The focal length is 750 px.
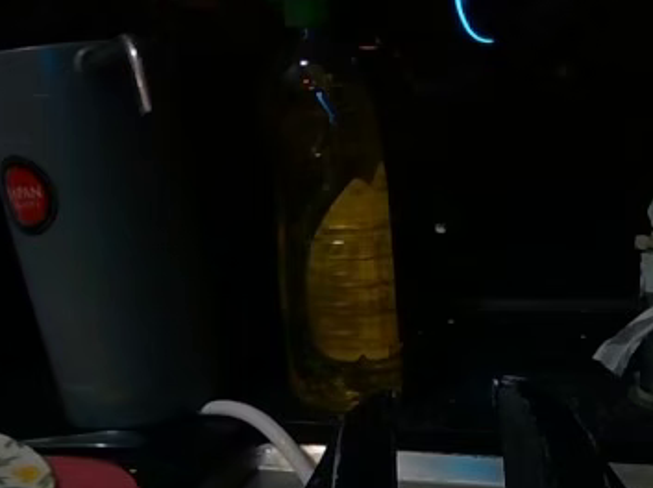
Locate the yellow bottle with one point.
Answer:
(337,263)

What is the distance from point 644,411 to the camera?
1.396 feet

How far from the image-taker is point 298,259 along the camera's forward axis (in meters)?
0.48

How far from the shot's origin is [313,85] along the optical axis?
17.58 inches

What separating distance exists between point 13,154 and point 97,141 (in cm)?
5.2

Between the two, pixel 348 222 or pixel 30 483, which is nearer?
pixel 30 483

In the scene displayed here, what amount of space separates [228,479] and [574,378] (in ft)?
0.76

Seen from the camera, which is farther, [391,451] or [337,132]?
[337,132]

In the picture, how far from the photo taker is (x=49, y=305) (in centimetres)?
47.6

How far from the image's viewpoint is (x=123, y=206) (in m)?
0.45

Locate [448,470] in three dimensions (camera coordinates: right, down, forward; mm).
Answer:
(71, 133, 424)

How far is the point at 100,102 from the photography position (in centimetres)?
43.9

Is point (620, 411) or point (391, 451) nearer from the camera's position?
point (391, 451)

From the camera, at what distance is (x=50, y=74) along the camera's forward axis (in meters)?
0.43

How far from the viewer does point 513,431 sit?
0.317ft

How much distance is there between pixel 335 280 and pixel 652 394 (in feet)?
0.68

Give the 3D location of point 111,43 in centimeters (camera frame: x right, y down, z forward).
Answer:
(-11.5, -10.8, 42.1)

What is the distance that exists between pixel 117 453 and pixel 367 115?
25.5 cm
